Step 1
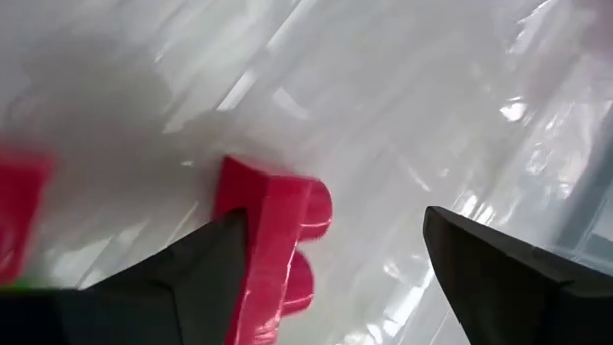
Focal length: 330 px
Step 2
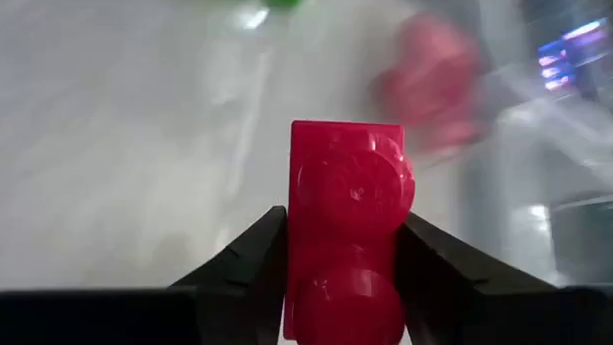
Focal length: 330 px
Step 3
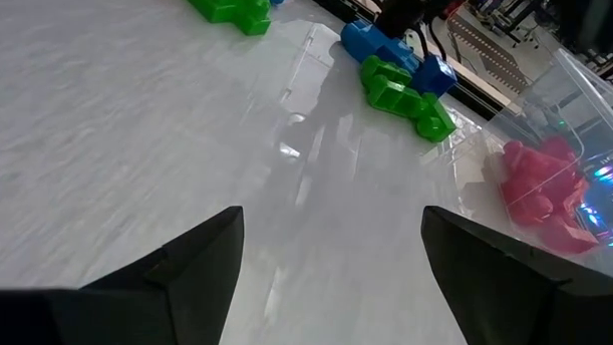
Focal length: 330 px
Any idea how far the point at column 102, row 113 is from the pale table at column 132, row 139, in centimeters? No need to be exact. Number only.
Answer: 3
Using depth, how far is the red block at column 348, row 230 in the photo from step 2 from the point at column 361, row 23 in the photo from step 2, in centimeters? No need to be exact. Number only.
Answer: 37
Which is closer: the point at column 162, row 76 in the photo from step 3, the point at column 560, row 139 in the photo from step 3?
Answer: point at column 162, row 76 in the photo from step 3
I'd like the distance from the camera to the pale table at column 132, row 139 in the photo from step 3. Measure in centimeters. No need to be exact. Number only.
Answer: 23
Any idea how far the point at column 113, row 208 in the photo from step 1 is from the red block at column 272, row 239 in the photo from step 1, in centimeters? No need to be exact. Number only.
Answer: 6
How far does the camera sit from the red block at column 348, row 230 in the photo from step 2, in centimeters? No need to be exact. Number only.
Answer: 8
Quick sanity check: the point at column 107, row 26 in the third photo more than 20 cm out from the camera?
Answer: Yep.
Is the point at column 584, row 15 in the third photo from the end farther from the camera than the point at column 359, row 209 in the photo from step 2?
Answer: Yep.
